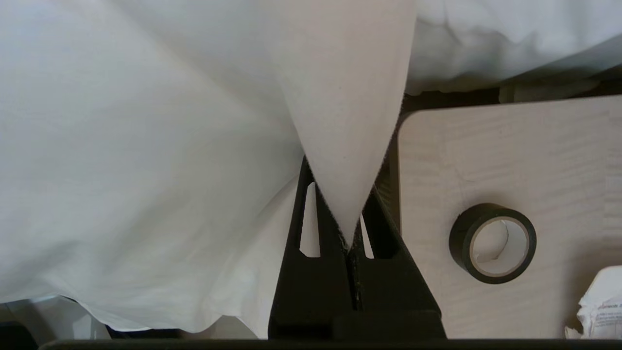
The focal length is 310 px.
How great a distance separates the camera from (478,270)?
222 mm

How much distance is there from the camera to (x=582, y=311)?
0.789ft

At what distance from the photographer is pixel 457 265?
0.248 metres

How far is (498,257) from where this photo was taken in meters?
0.239

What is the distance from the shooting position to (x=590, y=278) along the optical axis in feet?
0.835

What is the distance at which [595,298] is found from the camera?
0.237 m
